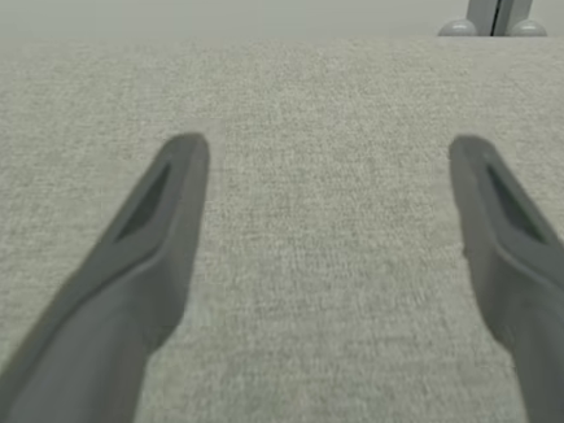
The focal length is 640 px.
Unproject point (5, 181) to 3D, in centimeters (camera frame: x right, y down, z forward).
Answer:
(-8.2, -1.0, 19.9)

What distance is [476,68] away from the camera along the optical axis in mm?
262

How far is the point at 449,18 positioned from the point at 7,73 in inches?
17.17

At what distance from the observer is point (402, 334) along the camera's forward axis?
15.0 centimetres

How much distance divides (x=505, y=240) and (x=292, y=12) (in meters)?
0.526

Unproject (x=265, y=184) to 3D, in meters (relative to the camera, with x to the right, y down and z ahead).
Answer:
(-0.005, -0.009, 0.194)

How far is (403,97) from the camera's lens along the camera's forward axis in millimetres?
238

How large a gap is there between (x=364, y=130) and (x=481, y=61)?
0.279 feet

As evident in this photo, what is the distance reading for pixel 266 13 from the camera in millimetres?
572

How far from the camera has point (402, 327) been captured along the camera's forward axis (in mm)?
151

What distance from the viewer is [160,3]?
0.565 m

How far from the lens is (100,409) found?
7.1cm

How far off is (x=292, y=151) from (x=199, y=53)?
0.303 ft

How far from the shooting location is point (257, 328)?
15.2cm

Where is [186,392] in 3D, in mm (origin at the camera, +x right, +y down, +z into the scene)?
(-19, 37, 141)

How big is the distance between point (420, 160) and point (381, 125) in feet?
0.082

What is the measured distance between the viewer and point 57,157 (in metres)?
0.209
